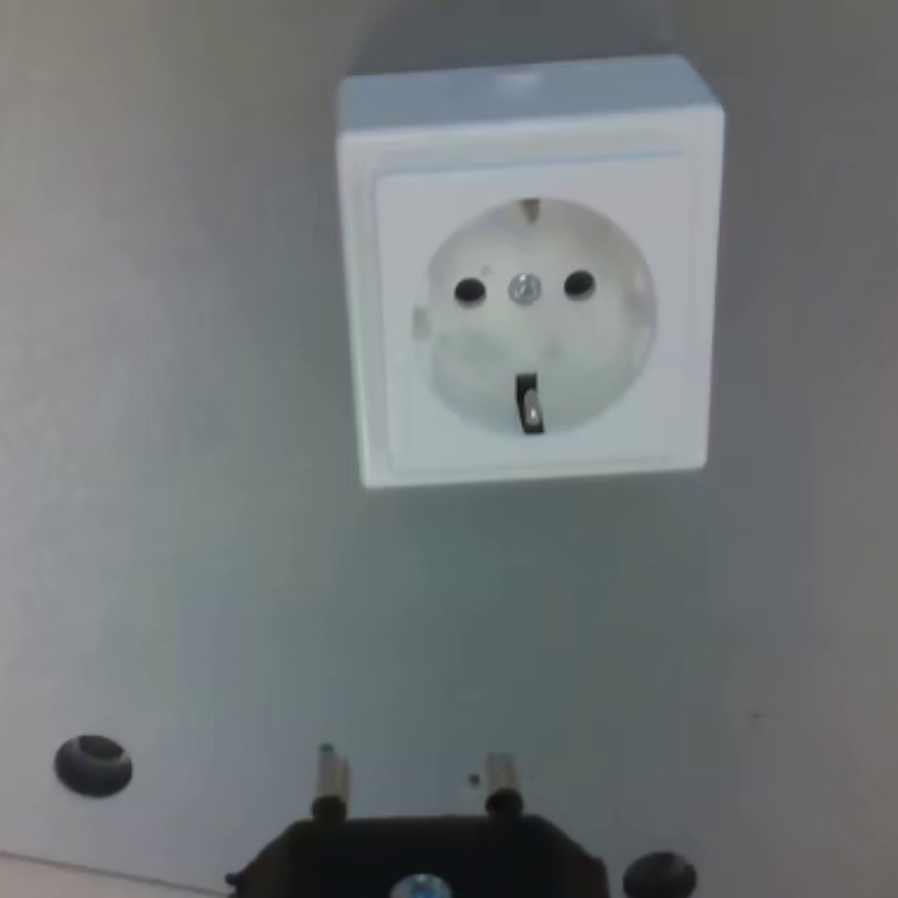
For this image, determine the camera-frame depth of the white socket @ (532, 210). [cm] It's roughly 22.9cm from the lens.
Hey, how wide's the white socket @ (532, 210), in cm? Close to 5.9cm.
